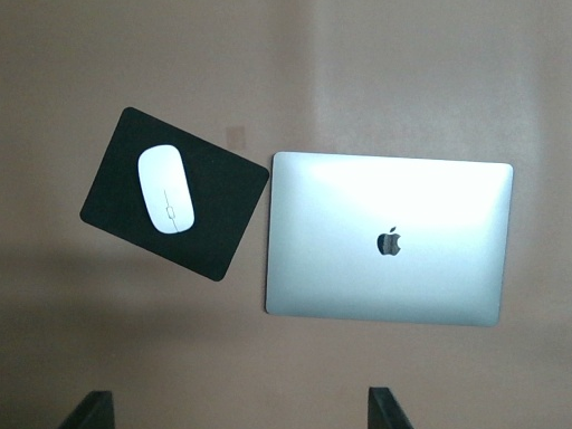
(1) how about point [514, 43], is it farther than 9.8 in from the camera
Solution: Yes
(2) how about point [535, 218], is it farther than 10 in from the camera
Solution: Yes
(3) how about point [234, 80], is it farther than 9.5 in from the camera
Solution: Yes
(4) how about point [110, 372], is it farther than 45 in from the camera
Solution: No
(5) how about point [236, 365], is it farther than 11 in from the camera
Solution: Yes
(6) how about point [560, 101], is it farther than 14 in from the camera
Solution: Yes
